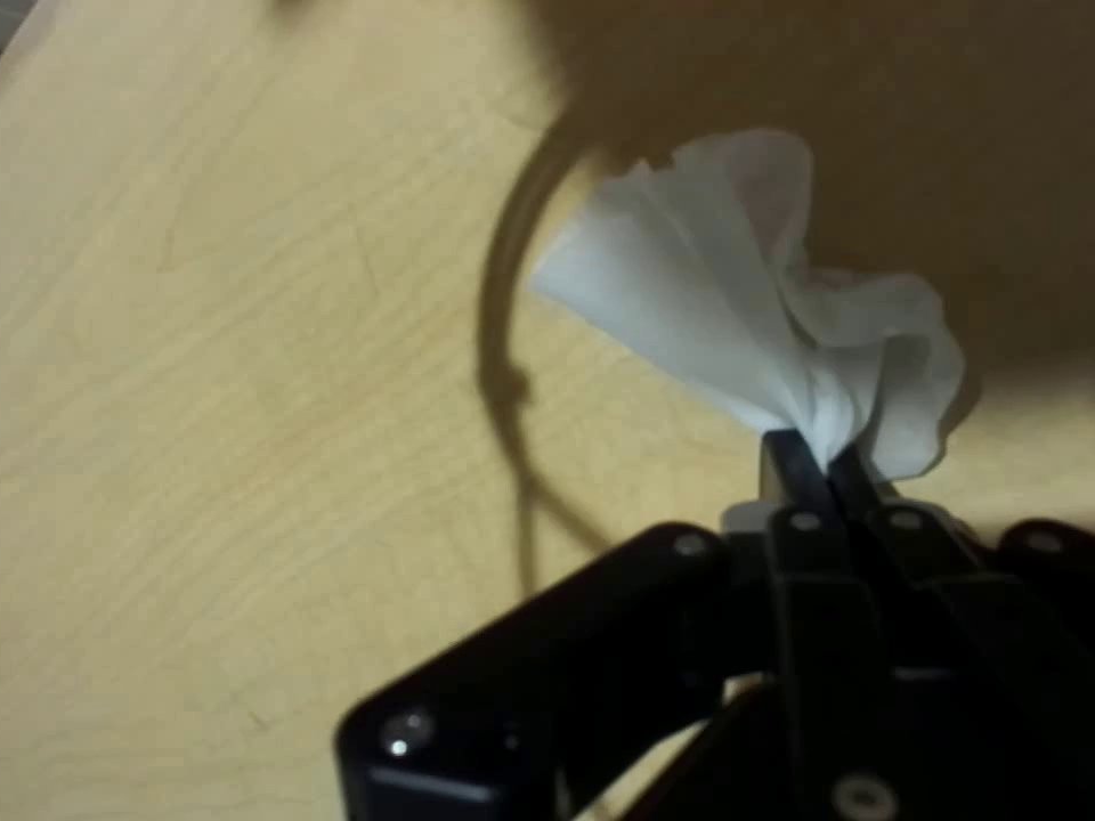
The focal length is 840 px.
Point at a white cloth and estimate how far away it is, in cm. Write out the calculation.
Location: (704, 274)
Edge pixels: (612, 178), (954, 400)
Size in pixels = sqrt((954 - 612)^2 + (400 - 178)^2) = 408 px
True size ≈ 7.9 cm
Depth = focal length * true size / size in pixels = 840 * 7.9 / 408 = 16.3 cm
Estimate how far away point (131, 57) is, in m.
0.281
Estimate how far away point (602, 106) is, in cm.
19.5
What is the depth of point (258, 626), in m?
0.270
